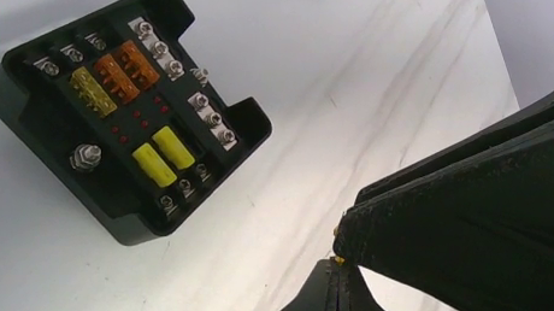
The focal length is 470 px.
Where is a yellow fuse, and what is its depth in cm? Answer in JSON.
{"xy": [152, 164], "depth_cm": 19.1}
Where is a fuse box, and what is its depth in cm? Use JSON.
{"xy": [106, 98], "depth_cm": 18.2}
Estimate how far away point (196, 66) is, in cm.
23.8
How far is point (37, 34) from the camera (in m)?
0.199
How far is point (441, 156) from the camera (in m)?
0.131
